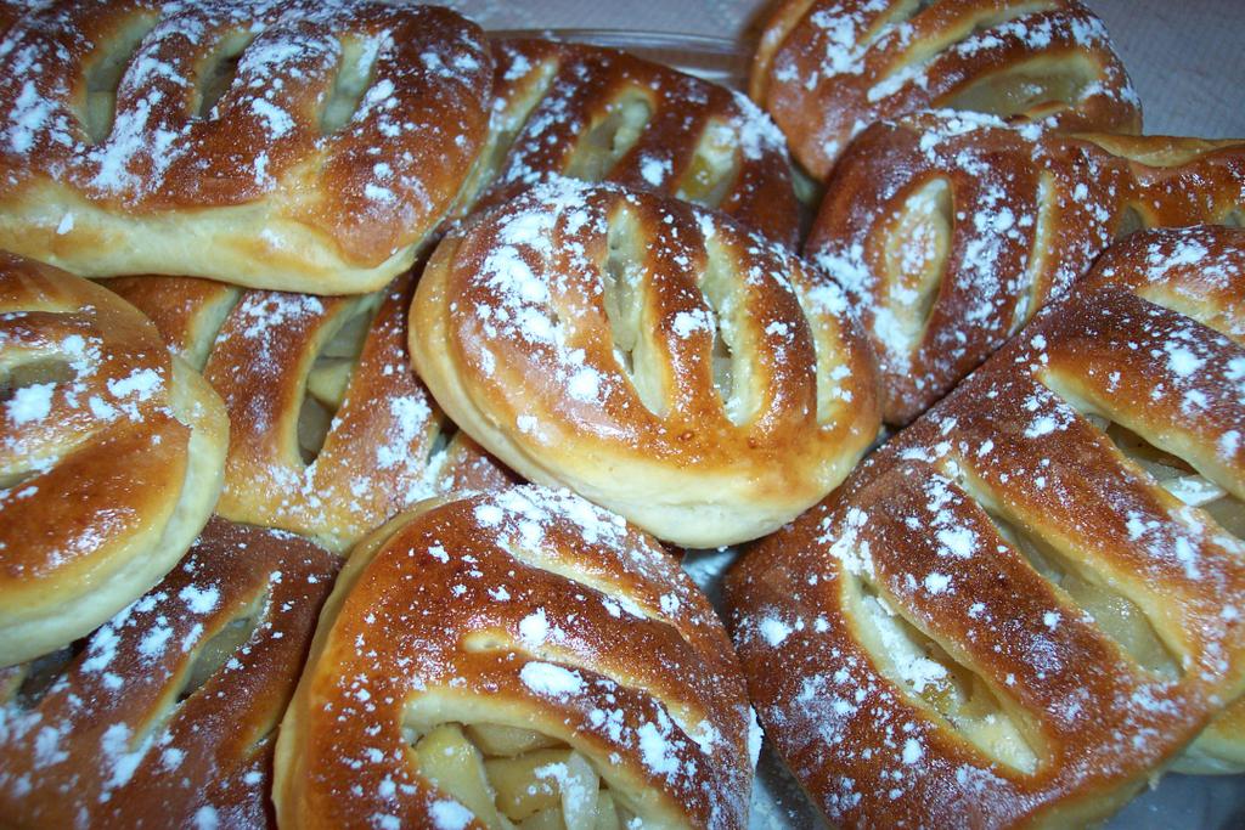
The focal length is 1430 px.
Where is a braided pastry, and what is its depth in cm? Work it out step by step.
Pixel: (646, 359)
Edge pixels: (426, 276), (871, 441)
Size in the image = sqrt((871 - 426)^2 + (441 - 276)^2) = 475 px
Actual size ≈ 10.5 cm
Depth = focal length * actual size / size in the image = 1430 * 10.5 / 475 = 31.6 cm
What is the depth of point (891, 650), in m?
0.31
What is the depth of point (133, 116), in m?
0.33
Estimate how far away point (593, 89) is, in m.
0.39
